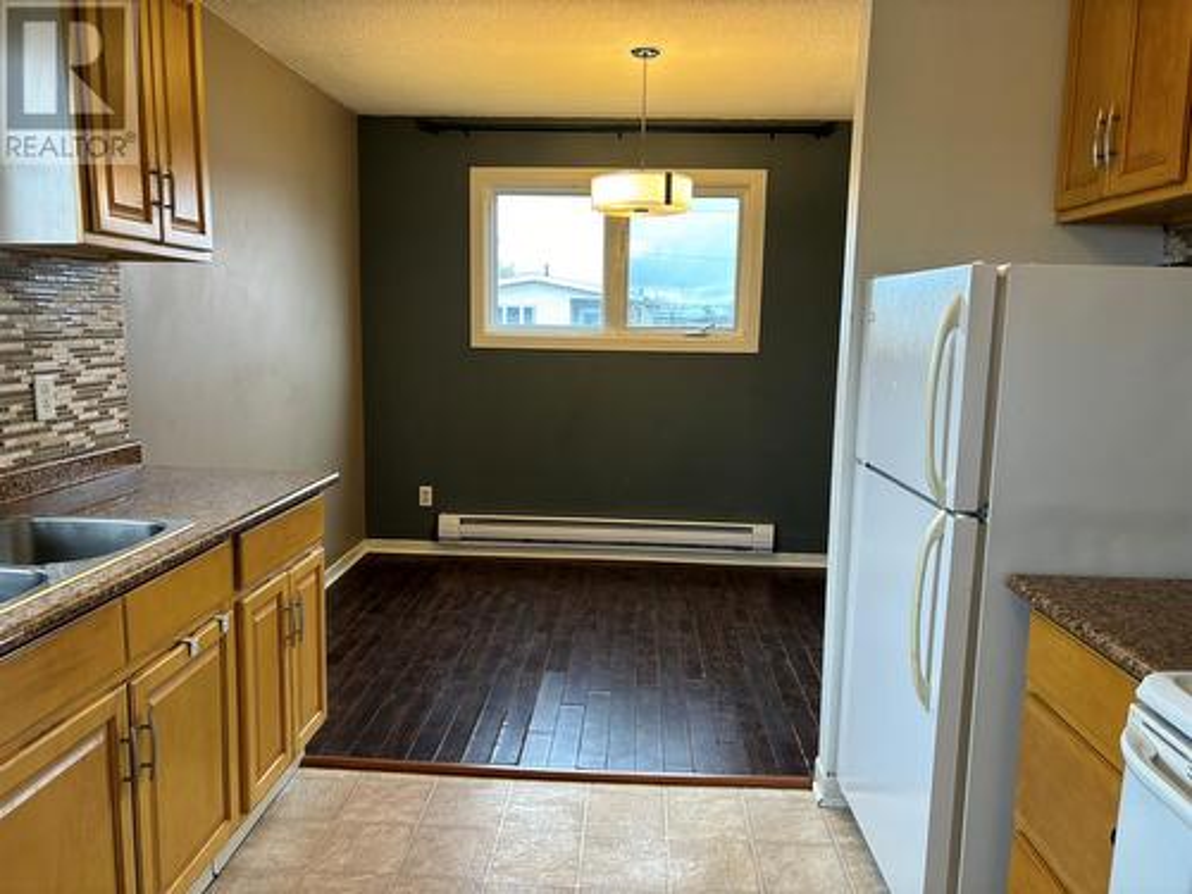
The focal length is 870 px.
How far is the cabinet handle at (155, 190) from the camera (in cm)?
210.2
